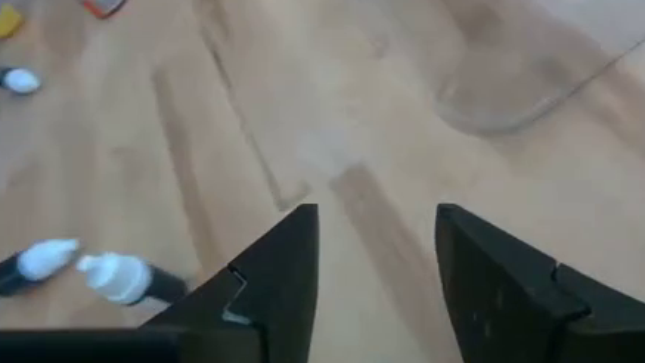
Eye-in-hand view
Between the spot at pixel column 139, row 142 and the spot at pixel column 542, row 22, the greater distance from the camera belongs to the spot at pixel column 139, row 142.
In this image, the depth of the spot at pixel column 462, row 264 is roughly 8.7 centimeters.
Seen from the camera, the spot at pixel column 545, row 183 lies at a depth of 17.1 centimeters.
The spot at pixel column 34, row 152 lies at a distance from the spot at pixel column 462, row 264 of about 32.9 centimeters.
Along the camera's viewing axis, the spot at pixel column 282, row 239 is 8.6 centimeters out.
